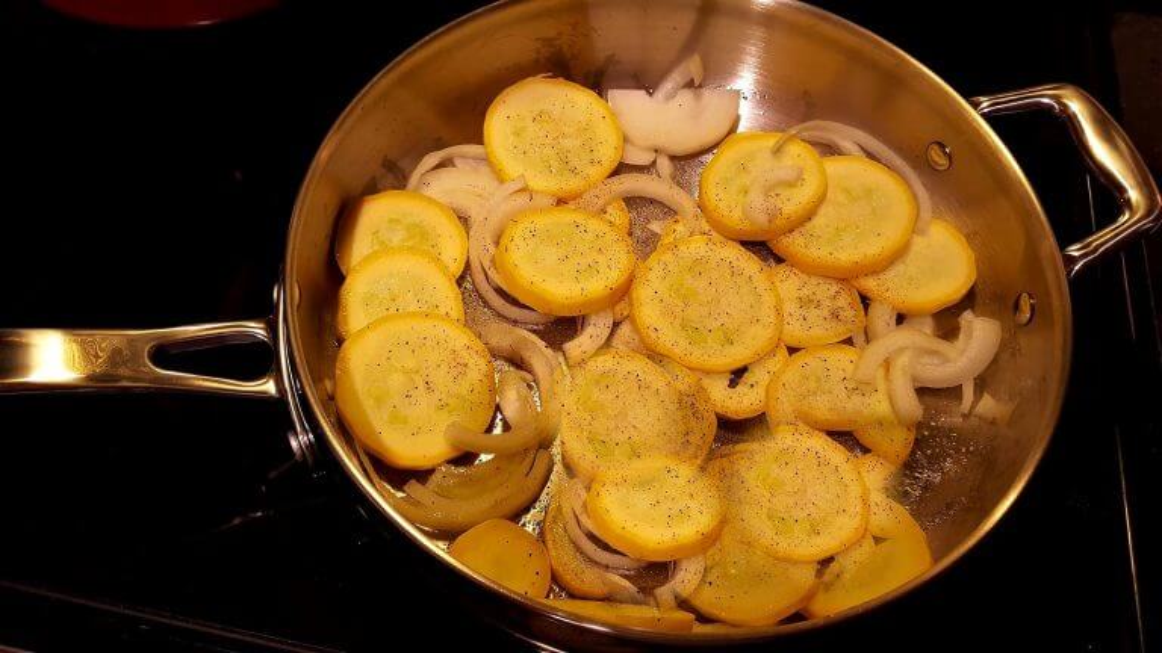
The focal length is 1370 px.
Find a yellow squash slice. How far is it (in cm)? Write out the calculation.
Position in the image: (413, 387)
Endpoints: (336, 404), (492, 369)
Size in the image = sqrt((492 - 336)**2 + (404 - 369)**2) = 160 px
Actual size ~ 6.0 cm
Depth = focal length * actual size / size in the image = 1370 * 6.0 / 160 = 51.4 cm
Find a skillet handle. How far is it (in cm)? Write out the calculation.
Position in the image: (1099, 160)
Endpoints: (1040, 86), (1141, 236)
Size in the image = sqrt((1141 - 1040)**2 + (236 - 86)**2) = 181 px
Actual size ~ 7.2 cm
Depth = focal length * actual size / size in the image = 1370 * 7.2 / 181 = 54.5 cm
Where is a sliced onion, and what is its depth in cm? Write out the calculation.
Position in the image: (474, 505)
Endpoints: (401, 514), (548, 479)
Size in the image = sqrt((548 - 401)**2 + (514 - 479)**2) = 151 px
Actual size ~ 5.5 cm
Depth = focal length * actual size / size in the image = 1370 * 5.5 / 151 = 49.9 cm
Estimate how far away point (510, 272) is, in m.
0.540
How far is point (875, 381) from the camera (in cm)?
54.9
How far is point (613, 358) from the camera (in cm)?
53.7
